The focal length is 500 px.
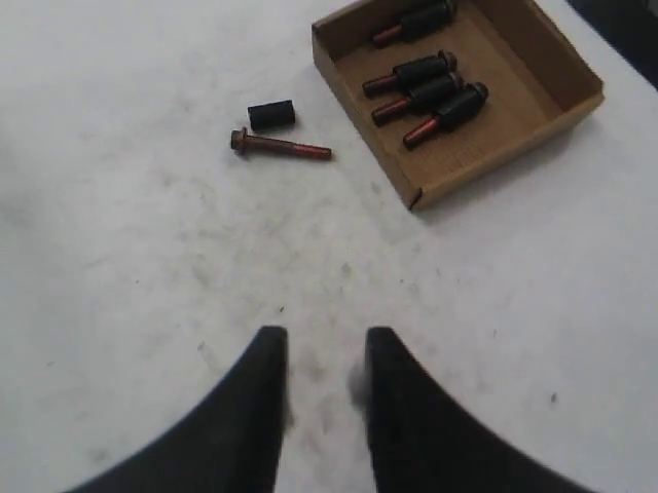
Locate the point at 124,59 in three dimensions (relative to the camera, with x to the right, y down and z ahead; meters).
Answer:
(-0.163, -0.131, 0.401)

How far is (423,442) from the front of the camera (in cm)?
7.2

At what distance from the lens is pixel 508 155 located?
0.35 m

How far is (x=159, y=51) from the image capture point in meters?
0.40

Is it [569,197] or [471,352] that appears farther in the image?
[569,197]

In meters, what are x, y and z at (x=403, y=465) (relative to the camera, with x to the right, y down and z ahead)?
(0.011, 0.037, 0.077)

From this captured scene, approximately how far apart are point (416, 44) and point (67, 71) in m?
0.28

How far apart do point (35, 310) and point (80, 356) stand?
0.04 meters

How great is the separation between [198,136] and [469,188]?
20.5 centimetres

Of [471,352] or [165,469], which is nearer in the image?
[165,469]

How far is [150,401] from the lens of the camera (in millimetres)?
315

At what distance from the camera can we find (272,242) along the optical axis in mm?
352

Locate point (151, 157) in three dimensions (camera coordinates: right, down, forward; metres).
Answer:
(-0.132, -0.049, 0.372)

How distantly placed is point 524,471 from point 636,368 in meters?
0.32

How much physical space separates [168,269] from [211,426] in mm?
285

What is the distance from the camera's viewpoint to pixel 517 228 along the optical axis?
35.9cm

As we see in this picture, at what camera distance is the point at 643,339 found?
0.33 meters

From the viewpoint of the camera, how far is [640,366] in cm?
32.8

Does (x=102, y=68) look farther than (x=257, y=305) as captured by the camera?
Yes

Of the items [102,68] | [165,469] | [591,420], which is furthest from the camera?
[102,68]

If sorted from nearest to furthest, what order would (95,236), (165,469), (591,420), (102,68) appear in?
(165,469) < (591,420) < (95,236) < (102,68)

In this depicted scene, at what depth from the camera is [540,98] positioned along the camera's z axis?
1.288 ft

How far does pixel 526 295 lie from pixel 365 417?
0.14 metres
